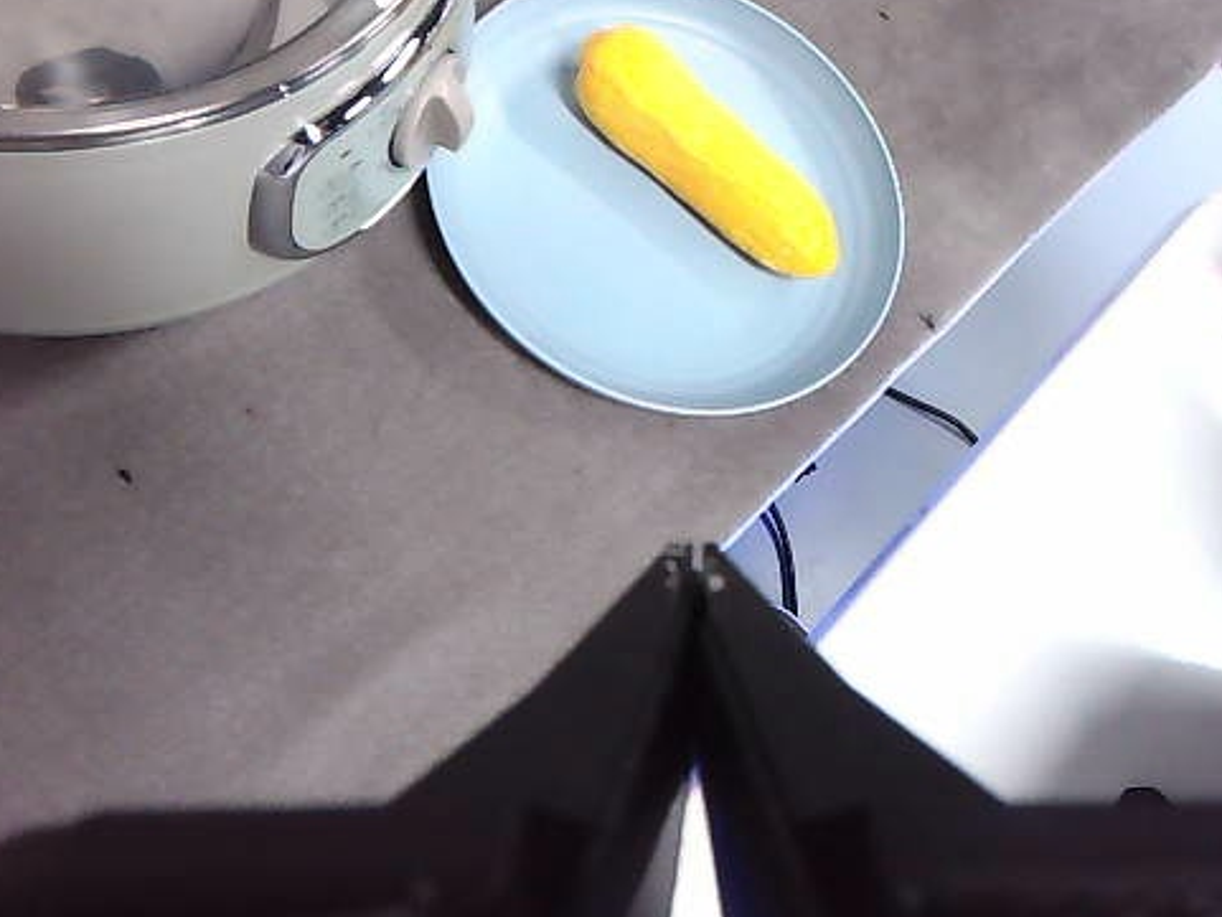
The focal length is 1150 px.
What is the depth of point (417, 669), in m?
0.380
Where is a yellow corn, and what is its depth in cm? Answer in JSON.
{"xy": [654, 107], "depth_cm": 45.0}
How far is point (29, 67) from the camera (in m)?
0.392
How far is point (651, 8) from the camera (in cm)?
49.3
